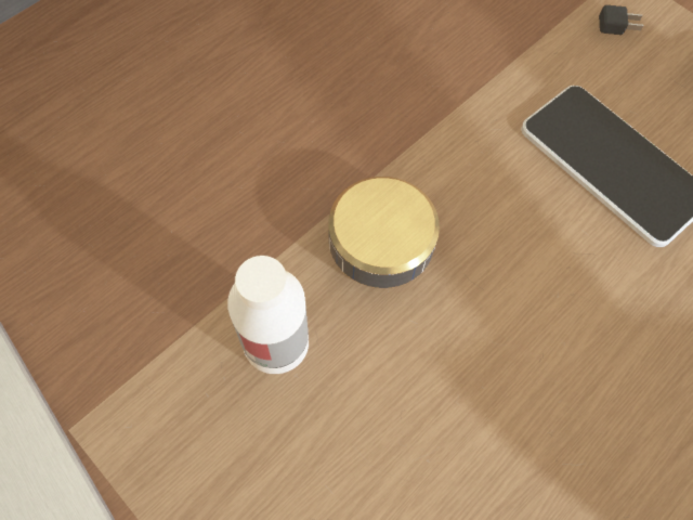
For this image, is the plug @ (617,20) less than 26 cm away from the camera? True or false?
False

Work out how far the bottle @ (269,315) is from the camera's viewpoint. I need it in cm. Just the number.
40.4

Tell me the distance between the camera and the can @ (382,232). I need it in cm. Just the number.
50.2

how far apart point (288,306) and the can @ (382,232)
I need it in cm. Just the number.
12.2

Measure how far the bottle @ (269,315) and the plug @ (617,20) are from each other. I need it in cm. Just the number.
45.5

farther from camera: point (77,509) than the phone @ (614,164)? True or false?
False

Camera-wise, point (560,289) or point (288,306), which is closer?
point (288,306)

